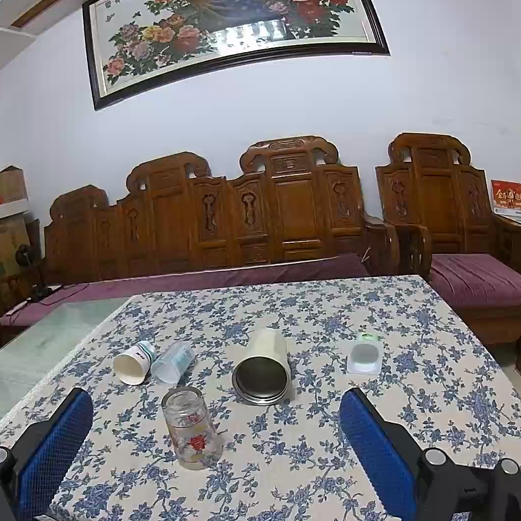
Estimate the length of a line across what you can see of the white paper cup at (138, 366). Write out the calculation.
Actual size ≈ 6.5 cm
Endpoints: (128, 348), (145, 378)
Size in the image = √((145 − 128)² + (378 − 348)²) = 34 px
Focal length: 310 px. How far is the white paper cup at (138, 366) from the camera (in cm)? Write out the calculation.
Distance = focal length × actual size ÷ size in the image = 310 × 6.5 ÷ 34 = 59.3 cm
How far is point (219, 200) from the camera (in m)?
1.591
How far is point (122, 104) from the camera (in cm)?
154.0
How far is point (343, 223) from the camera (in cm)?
142.0
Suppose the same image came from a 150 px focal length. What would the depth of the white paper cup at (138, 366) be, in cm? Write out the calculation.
Distance = focal length × actual size ÷ size in the image = 150 × 6.5 ÷ 34 = 28.7 cm
